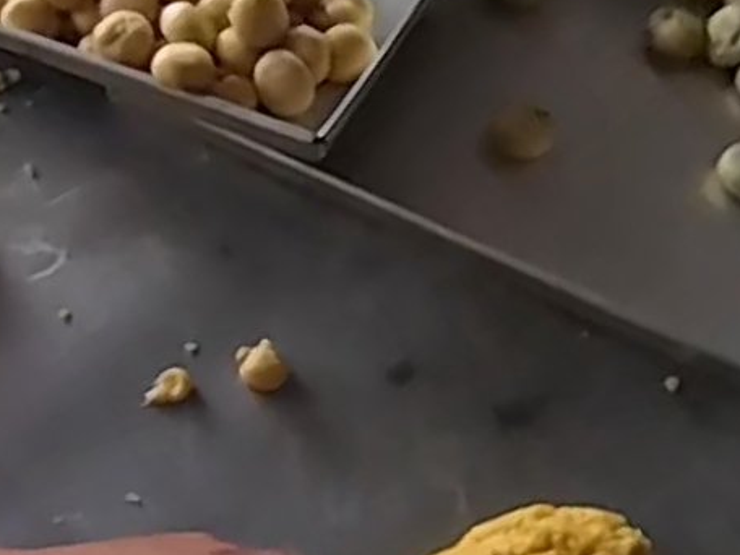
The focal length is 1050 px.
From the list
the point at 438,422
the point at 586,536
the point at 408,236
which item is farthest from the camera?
the point at 408,236

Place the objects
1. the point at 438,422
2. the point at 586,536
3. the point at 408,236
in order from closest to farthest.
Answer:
the point at 586,536
the point at 438,422
the point at 408,236

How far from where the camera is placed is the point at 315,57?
2.250 feet

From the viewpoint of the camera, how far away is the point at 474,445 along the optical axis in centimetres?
61.0

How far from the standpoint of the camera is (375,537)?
1.890 ft

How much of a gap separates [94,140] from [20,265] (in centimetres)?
11.1

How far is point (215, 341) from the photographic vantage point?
63.3 centimetres

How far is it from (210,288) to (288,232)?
0.063 m

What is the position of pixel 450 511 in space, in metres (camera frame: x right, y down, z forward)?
(0.043, 0.130, 0.586)

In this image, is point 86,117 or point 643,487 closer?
point 643,487

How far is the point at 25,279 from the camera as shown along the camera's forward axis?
64.6 centimetres

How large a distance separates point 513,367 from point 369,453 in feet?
0.336

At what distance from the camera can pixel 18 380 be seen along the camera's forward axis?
599 mm

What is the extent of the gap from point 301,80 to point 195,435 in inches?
9.22

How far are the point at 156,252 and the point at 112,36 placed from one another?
143mm

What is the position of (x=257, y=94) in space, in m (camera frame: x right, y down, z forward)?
(-0.073, -0.115, 0.675)

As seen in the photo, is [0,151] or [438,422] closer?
[438,422]

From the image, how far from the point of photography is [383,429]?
61.4 centimetres

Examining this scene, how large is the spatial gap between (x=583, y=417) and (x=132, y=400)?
0.261 meters

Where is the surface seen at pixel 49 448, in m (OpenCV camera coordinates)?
(-0.182, 0.097, 0.575)

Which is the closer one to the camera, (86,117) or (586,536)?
(586,536)

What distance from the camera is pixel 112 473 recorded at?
0.573 metres

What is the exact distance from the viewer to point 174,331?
63.3cm
